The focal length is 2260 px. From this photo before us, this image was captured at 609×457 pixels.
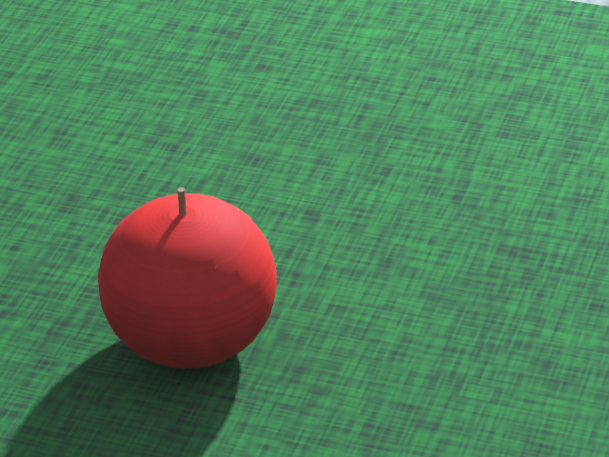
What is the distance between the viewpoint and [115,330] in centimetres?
77.5

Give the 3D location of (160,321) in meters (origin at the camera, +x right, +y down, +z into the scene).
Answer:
(-0.048, 0.031, 0.757)

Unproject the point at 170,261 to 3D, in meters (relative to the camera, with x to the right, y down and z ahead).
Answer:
(-0.045, 0.011, 0.755)

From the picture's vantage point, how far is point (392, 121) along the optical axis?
35.94 inches

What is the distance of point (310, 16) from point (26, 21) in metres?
0.124

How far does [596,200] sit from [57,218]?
206 mm

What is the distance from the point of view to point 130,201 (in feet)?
2.862

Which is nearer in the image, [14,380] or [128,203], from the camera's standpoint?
[14,380]

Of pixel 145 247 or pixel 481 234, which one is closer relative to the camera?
pixel 145 247

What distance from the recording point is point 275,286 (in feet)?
2.565

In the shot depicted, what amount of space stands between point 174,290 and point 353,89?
205mm

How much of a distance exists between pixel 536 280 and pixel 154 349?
5.88 inches

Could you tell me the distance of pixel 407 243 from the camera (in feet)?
2.776

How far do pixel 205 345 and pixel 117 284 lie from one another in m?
0.036

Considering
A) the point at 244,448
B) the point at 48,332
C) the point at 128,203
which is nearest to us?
the point at 244,448

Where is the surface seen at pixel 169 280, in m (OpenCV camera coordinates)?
(-0.045, 0.017, 0.754)

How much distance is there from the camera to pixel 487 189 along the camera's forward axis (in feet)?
2.863

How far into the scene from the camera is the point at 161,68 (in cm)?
95.0

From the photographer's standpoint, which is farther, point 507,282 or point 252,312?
point 507,282

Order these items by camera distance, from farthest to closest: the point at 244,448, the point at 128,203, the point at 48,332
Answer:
the point at 128,203 → the point at 48,332 → the point at 244,448

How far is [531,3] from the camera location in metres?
0.985

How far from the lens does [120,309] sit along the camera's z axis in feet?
2.506

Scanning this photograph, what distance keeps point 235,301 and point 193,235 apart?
0.026 metres
